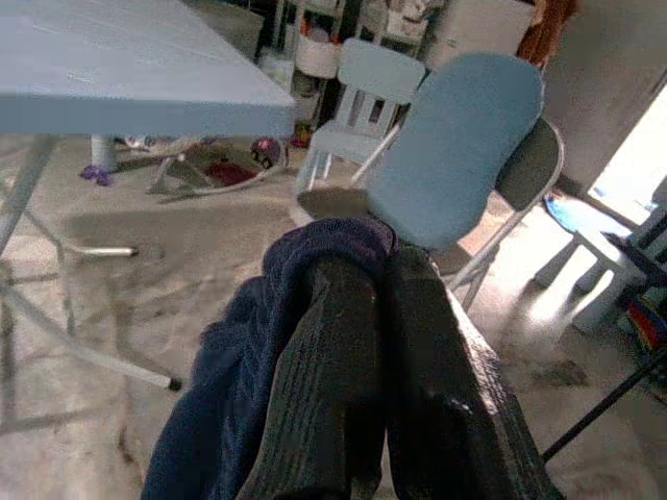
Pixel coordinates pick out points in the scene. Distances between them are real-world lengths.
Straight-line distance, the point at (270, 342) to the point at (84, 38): 61.5 cm.
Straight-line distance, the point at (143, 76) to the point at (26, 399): 73.3 cm.
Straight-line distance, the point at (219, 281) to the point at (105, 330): 31.8 cm.
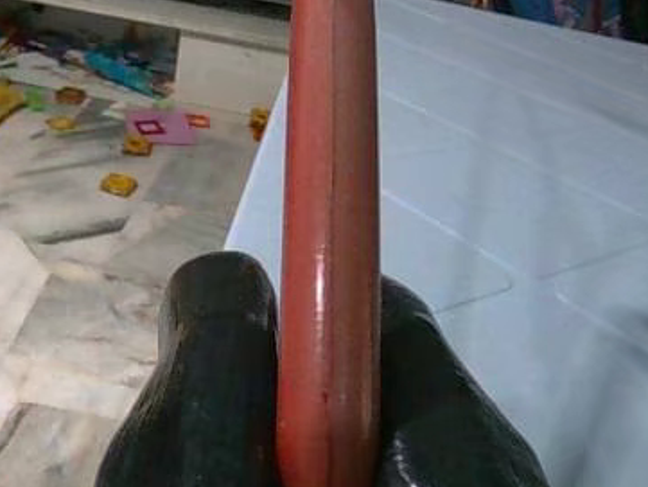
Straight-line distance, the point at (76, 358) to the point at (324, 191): 117.6 cm.
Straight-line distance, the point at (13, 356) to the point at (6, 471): 22.7 cm.
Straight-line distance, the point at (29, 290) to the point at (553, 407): 118.0 cm.
